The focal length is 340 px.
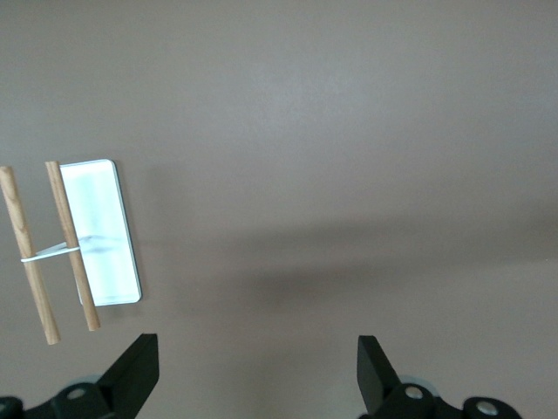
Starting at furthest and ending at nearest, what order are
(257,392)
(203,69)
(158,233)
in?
1. (257,392)
2. (158,233)
3. (203,69)

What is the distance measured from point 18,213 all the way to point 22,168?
16.8 cm

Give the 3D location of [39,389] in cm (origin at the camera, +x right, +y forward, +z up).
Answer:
(-44.4, 61.6, -32.3)

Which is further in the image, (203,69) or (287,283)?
(287,283)

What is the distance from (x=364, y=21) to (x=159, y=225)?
430 millimetres

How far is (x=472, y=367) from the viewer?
0.552 meters

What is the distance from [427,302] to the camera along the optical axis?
537mm

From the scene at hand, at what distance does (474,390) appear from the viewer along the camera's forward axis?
22.02 inches

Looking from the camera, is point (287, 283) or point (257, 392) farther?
point (257, 392)

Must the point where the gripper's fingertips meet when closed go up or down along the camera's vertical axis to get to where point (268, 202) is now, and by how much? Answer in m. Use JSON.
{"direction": "up", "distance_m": 0.078}

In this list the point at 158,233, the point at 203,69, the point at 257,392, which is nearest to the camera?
the point at 203,69

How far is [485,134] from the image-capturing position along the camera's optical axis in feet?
1.592

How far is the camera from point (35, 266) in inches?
16.84

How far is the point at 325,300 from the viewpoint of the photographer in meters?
0.548

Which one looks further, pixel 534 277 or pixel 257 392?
pixel 257 392

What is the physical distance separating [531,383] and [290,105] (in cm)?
59.3

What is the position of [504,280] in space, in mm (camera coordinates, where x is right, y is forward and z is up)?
(347, 522, -105)

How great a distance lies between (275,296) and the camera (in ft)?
1.811

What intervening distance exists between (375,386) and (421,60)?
0.478 m

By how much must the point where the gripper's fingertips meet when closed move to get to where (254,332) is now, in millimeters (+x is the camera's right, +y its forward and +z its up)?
(-36, 402, -137)

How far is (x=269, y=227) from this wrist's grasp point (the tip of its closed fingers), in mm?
370

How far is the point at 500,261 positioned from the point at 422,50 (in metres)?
0.337

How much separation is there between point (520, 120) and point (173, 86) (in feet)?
1.658

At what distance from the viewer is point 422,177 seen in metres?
0.502

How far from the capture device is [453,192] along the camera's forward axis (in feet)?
1.652

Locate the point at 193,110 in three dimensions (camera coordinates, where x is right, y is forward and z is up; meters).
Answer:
(-0.133, 0.506, 0.155)

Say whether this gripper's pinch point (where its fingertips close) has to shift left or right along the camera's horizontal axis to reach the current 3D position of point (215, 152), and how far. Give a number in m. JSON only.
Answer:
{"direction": "left", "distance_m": 0.090}
